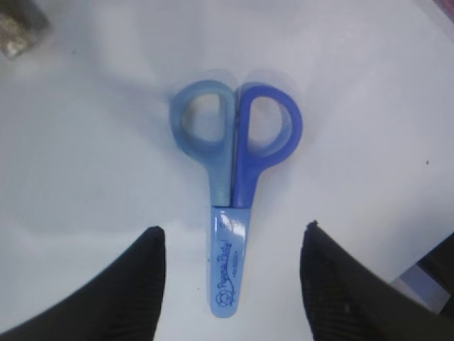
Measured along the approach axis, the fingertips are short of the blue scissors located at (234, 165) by 0.035 metres.
